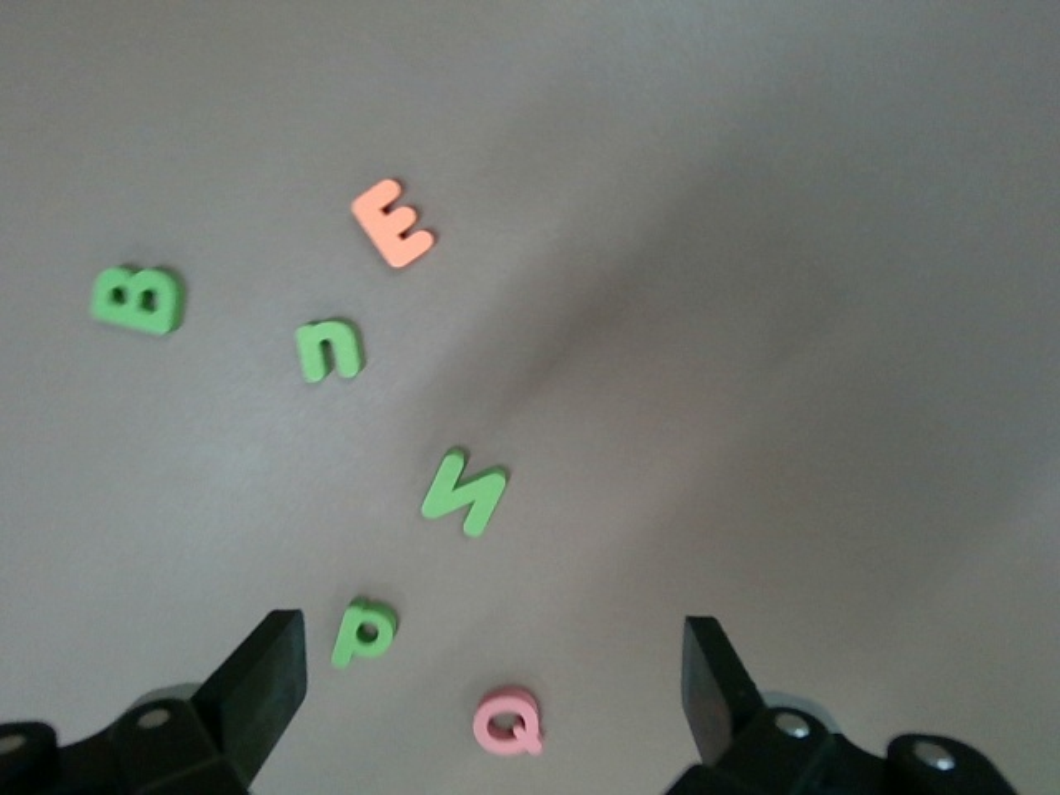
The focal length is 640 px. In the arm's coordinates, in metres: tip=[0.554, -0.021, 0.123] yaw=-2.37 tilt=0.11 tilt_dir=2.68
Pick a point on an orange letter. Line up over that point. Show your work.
Orange letter: at (385, 227)
Spot straight below the gripper: (501, 491)
Offset right in the image: about -0.043 m
Offset up in the image: about 0.114 m
Image right, in the arm's axes = (cos(yaw), sin(yaw)) = (cos(-2.37), sin(-2.37)) = (-0.717, -0.697)
Image up, in the arm's axes = (-sin(yaw), cos(yaw)) = (0.697, -0.717)
Move = offset right * image right + offset up * image up = -0.043 * (-0.717, -0.697) + 0.114 * (0.697, -0.717) = (0.110, -0.052) m
New position = tip + move = (0.554, -0.021) + (0.110, -0.052) = (0.664, -0.073) m
Length of the move = sqrt(0.110^2 + (-0.052)^2) = 0.122 m
Lined up already (within 0.02 m)? 0.122 >= 0.02, so no
